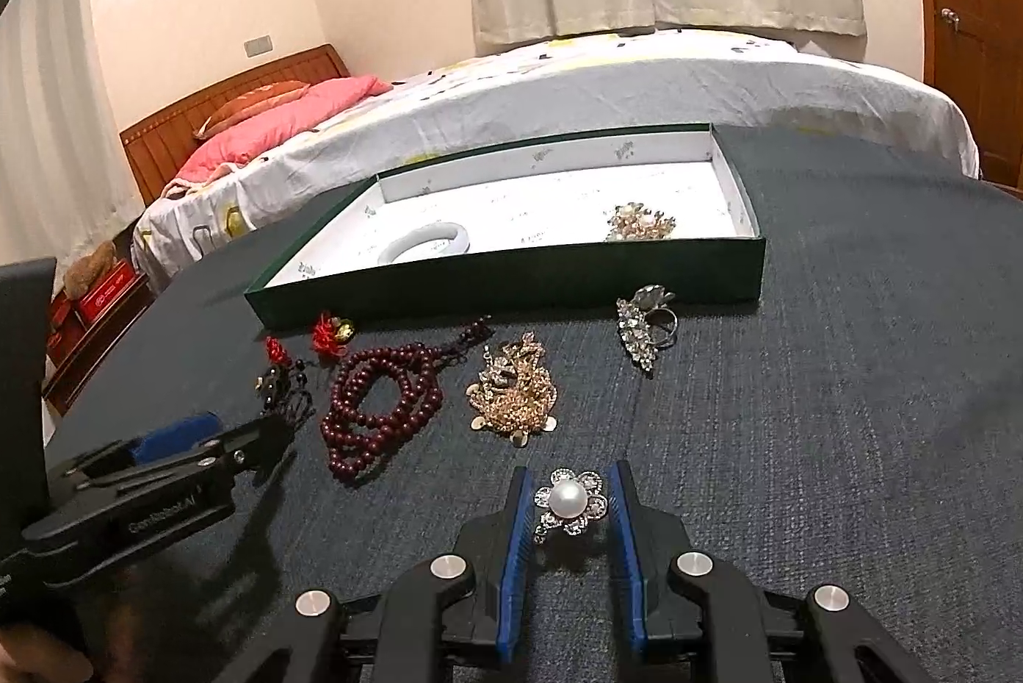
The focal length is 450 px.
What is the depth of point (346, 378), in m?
0.204
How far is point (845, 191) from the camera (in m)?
0.279
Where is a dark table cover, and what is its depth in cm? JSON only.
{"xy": [926, 420], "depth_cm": 13.4}
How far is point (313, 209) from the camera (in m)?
0.506
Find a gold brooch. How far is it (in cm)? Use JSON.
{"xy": [514, 394], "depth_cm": 18.2}
